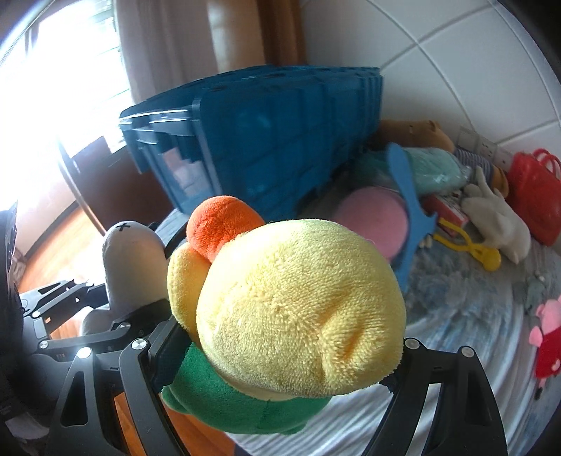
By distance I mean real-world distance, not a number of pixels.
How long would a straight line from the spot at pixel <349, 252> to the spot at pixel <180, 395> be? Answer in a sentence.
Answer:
The distance is about 10.7 centimeters.
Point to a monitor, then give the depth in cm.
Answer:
I'd need a view that shows the monitor, and this one doesn't.
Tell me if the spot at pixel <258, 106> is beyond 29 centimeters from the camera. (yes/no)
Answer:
No
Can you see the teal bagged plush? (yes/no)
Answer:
Yes
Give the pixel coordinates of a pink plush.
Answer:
<372, 221>
